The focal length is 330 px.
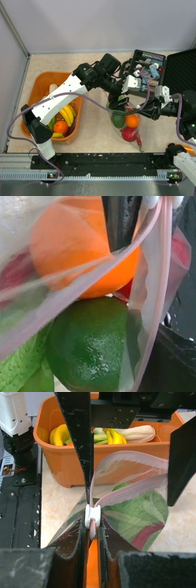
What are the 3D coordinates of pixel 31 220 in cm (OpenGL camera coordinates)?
(-8.3, 9.1, -40.2)

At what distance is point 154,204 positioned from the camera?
4.03 inches

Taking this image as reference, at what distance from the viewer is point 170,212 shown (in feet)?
0.34

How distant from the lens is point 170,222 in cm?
10.6

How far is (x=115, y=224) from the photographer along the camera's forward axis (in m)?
0.12

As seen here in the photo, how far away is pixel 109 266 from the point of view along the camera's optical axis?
12.3 cm

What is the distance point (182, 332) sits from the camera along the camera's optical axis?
43.6 centimetres

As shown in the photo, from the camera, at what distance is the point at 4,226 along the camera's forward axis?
0.40 metres

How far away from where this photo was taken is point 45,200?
0.40 metres

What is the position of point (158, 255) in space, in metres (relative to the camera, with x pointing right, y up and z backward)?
(0.019, 0.013, -0.113)

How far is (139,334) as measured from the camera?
13.5 cm
